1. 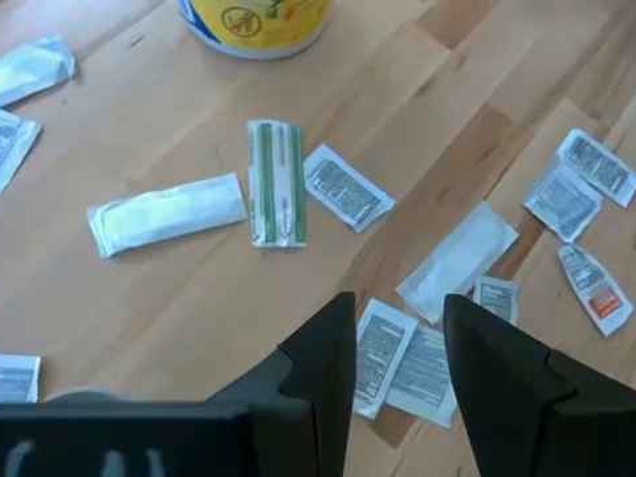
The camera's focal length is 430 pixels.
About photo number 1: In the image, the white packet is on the left.
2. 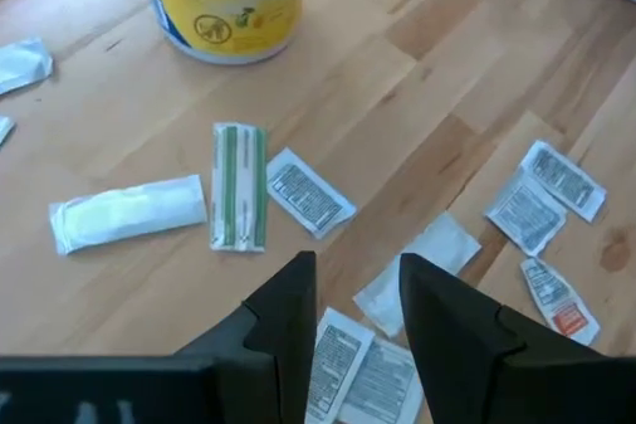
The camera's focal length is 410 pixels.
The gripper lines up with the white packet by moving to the left.
